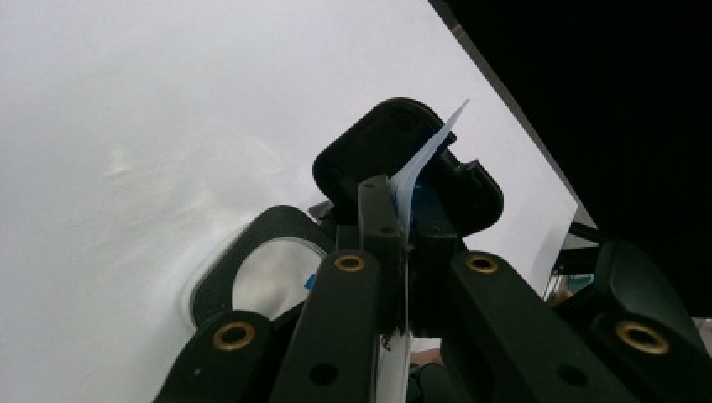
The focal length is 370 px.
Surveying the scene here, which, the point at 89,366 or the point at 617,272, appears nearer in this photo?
the point at 89,366

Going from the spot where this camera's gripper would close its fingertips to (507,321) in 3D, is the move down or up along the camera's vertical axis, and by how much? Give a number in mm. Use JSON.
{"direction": "down", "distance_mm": 17}

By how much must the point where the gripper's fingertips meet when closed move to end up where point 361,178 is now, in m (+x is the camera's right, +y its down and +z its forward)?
(-0.007, -0.013, 0.060)

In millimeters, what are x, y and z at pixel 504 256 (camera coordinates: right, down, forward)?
(157, 57, 384)

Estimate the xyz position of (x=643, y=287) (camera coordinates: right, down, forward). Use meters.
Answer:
(0.312, 0.094, 0.392)

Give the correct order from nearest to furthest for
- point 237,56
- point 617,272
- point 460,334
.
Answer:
point 460,334 → point 237,56 → point 617,272

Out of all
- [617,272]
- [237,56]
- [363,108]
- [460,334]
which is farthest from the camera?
[617,272]

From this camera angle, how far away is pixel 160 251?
0.734 feet

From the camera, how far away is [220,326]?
0.200ft

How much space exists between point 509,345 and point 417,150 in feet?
0.346

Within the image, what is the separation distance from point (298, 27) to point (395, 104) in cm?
21.3

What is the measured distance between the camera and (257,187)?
0.867 ft

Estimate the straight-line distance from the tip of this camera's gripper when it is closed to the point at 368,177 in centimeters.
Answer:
5.9

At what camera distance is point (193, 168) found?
0.801 ft

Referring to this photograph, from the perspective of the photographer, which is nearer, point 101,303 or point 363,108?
point 101,303

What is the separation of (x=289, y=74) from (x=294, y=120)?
0.040 meters

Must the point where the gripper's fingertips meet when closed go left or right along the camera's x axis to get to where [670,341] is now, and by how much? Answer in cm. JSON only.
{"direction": "right", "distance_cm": 4.0}

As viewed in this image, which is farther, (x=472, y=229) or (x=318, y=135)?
(x=318, y=135)

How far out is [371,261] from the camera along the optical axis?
75 mm

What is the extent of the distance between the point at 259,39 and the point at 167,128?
106 mm

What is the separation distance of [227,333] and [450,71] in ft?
1.319

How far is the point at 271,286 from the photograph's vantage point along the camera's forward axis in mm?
254

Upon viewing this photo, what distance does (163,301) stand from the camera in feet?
0.719

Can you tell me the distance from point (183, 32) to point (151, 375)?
228 mm

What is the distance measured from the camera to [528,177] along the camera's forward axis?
435 millimetres

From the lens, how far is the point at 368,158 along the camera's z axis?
163mm

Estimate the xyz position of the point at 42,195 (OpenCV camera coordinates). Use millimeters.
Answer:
(-174, -3, 200)
